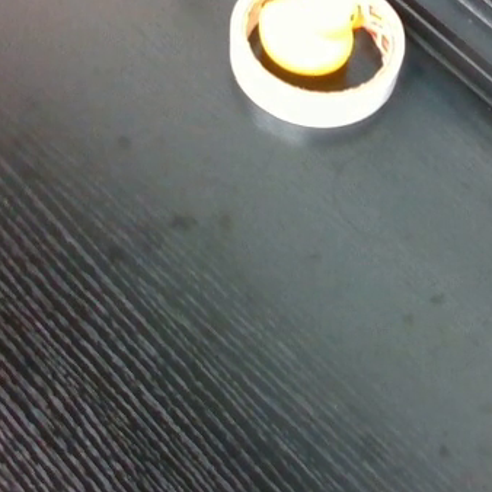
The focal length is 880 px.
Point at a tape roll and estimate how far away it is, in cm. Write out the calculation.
Location: (309, 108)
Opposite edges: (230, 48), (405, 48)
Apparent span = 405 - 230 = 175 px
Physical span: about 9.1 cm
Distance from the camera = focal length * physical span / apparent span = 880 * 9.1 / 175 = 45.8 cm
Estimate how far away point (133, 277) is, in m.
0.41
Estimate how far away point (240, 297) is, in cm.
41.5
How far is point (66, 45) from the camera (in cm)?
45.8
